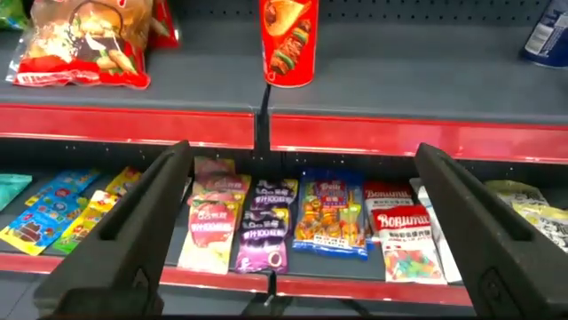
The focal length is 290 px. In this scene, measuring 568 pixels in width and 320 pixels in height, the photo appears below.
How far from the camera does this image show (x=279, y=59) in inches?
13.32

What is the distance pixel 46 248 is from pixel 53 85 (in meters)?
0.53

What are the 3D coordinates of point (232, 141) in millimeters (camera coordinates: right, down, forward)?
(-57, -27, 334)

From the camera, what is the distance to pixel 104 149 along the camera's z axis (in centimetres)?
82.6

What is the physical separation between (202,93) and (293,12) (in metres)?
0.14

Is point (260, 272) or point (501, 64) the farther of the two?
point (260, 272)

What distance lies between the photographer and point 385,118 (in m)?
0.32

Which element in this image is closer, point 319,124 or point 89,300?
point 89,300

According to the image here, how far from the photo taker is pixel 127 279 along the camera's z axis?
7.3 centimetres

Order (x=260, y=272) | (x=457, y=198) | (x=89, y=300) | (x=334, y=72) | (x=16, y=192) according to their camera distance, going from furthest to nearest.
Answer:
1. (x=16, y=192)
2. (x=260, y=272)
3. (x=334, y=72)
4. (x=457, y=198)
5. (x=89, y=300)

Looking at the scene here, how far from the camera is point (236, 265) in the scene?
626 mm

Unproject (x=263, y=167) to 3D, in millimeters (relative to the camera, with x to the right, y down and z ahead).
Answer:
(-54, 5, 794)

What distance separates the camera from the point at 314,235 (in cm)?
64.4

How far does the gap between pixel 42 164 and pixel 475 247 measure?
1.11 meters

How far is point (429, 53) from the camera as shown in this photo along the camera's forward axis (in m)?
0.44

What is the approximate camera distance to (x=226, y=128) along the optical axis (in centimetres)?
33.0

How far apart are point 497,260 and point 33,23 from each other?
1.805 ft

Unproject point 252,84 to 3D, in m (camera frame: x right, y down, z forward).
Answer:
(-0.039, -0.102, 0.368)

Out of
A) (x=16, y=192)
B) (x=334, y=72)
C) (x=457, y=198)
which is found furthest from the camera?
(x=16, y=192)

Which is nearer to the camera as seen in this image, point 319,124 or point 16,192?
point 319,124

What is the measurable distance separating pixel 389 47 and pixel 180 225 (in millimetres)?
591

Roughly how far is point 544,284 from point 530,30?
62.0 cm

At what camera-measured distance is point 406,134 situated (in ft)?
1.04
